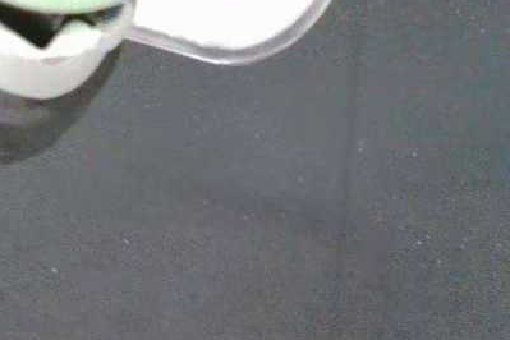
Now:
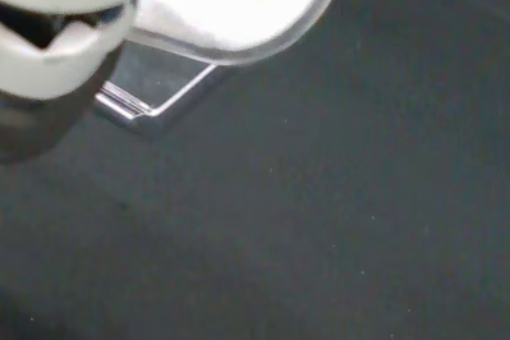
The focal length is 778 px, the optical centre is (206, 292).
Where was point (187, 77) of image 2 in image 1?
out of view
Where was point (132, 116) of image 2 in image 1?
out of view
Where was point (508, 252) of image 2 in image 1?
[121, 149]
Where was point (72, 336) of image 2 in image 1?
out of view
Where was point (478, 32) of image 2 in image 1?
out of view
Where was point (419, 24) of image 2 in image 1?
out of view
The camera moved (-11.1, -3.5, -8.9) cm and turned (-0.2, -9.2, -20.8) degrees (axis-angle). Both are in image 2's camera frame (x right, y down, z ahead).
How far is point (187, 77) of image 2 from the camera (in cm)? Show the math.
Same point in image 1: out of view, so can't triangulate
Estimated depth ≈ 40.6 cm
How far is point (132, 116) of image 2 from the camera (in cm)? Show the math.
Same point in image 1: out of view, so can't triangulate
Estimated depth ≈ 38.2 cm
